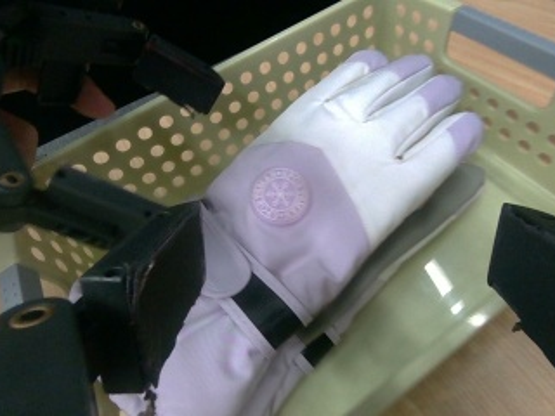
measured depth of the grey handle seen at column 512, row 42 (mm): 201
measured depth of the surface at column 58, row 80 (mm): 178
measured depth of the surface at column 276, row 333 (mm): 162
measured depth of the surface at column 510, row 262 (mm): 85
